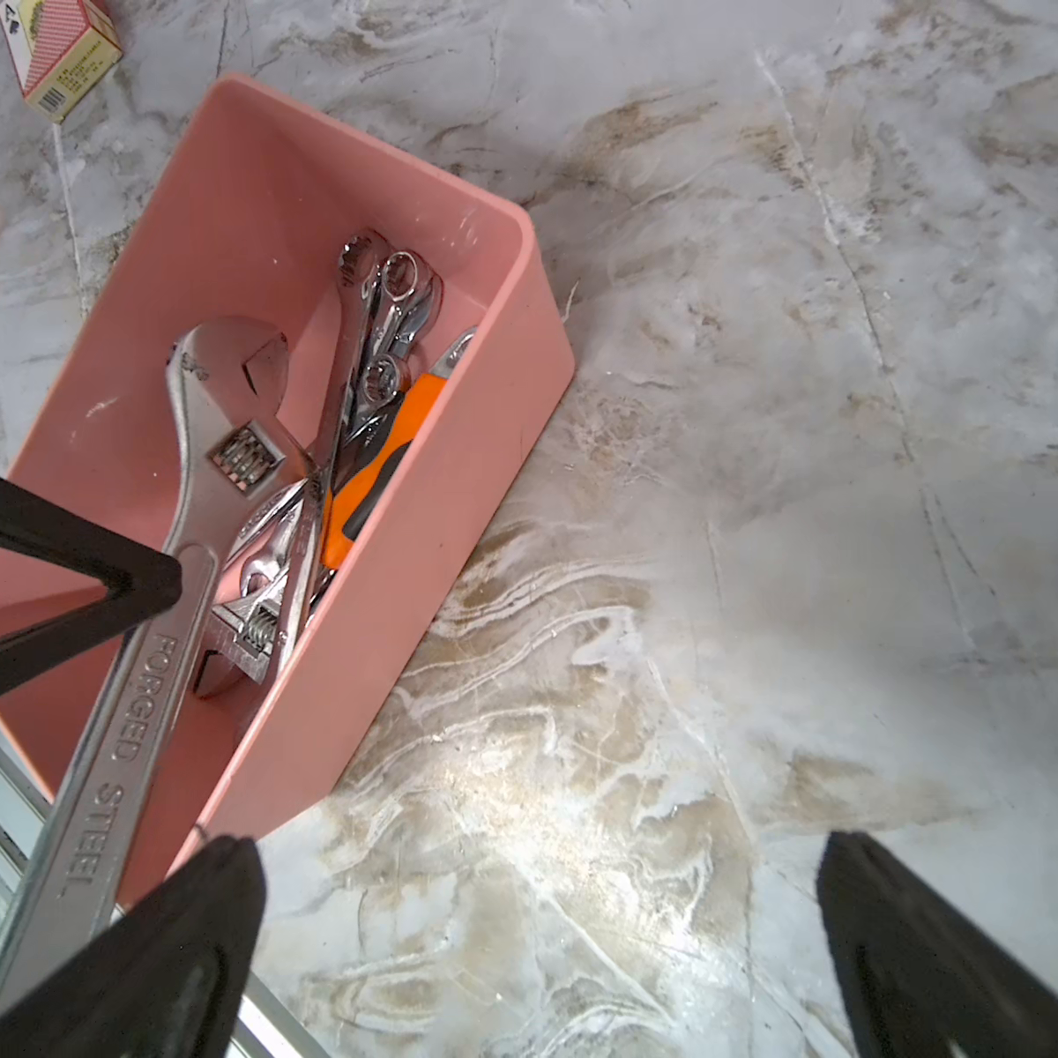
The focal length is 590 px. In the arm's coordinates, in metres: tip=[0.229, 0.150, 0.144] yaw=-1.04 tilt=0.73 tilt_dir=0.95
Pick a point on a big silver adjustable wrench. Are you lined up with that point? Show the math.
Big silver adjustable wrench: at (141, 704)
Spot straight below the gripper: (670, 745)
Offset right in the image ≈ -0.151 m
Offset up in the image ≈ 0.015 m
Image right, in the arm's axes = (cos(yaw), sin(yaw)) = (cos(-1.04), sin(-1.04)) = (0.506, -0.862)
Image up, in the arm's axes = (-sin(yaw), cos(yaw)) = (0.862, 0.506)
Move = offset right · image right + offset up · image up = -0.151 · (0.506, -0.862) + 0.015 · (0.862, 0.506) = (-0.063, 0.138) m
New position = tip + move = (0.229, 0.150) + (-0.063, 0.138) = (0.166, 0.288) m
Distance to move = √((-0.063)² + 0.138²) = 0.152 m
Lined up (within 0.02 m)? 0.152 ≥ 0.02, so no
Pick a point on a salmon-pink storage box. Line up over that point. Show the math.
Salmon-pink storage box: at (425, 550)
Spot straight below the gripper: (670, 745)
Offset right in the image ≈ -0.077 m
Offset up in the image ≈ 0.064 m
Image right, in the arm's axes = (cos(yaw), sin(yaw)) = (cos(-1.04), sin(-1.04)) = (0.506, -0.862)
Image up, in the arm's axes = (-sin(yaw), cos(yaw)) = (0.862, 0.506)
Move = offset right · image right + offset up · image up = -0.077 · (0.506, -0.862) + 0.064 · (0.862, 0.506) = (0.016, 0.099) m
New position = tip + move = (0.229, 0.150) + (0.016, 0.099) = (0.245, 0.249) m
Distance to move = √(0.016² + 0.099²) = 0.100 m
Lined up already (within 0.02 m)? 0.100 ≥ 0.02, so no
